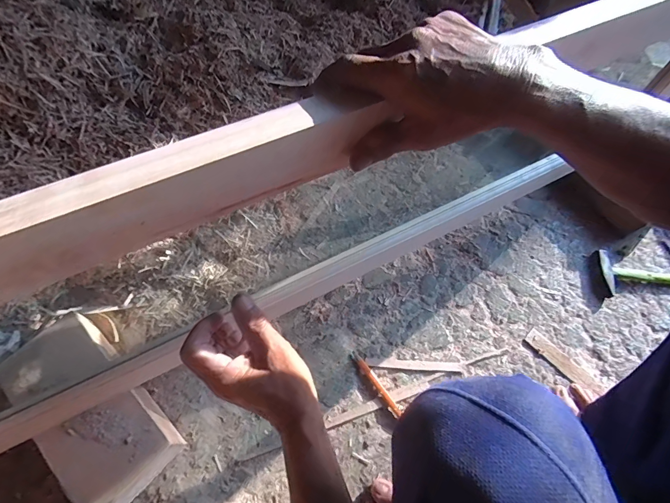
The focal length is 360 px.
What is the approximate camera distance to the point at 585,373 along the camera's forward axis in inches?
23.36

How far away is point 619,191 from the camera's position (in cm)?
29.6

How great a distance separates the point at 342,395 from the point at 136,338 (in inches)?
13.61

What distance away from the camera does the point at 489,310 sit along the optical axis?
64.3 centimetres

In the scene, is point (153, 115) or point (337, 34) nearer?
point (153, 115)

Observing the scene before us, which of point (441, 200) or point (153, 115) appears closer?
point (153, 115)

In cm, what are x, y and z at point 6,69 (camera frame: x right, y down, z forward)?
(-48.9, -27.2, 53.5)

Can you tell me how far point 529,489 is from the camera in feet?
0.568

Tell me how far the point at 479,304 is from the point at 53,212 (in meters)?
0.622

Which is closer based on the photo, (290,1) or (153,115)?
(153,115)

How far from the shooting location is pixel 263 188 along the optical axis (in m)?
0.282

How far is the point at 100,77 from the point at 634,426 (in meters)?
0.913

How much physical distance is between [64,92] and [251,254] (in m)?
0.390

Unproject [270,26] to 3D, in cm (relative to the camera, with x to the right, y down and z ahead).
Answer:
(-12.8, -44.5, 71.1)

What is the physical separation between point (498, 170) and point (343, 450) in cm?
62.1

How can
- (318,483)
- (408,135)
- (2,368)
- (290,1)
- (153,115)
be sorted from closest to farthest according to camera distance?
(408,135) < (318,483) < (2,368) < (153,115) < (290,1)

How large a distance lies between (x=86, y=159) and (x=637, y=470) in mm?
877

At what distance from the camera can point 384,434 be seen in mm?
541

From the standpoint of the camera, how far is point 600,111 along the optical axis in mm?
250

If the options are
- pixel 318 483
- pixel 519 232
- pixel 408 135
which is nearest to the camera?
pixel 408 135

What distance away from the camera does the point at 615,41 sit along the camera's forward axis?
1.161ft

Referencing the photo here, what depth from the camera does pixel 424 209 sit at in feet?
2.396

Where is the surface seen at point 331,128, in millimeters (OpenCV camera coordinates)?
(-2, -91, 266)
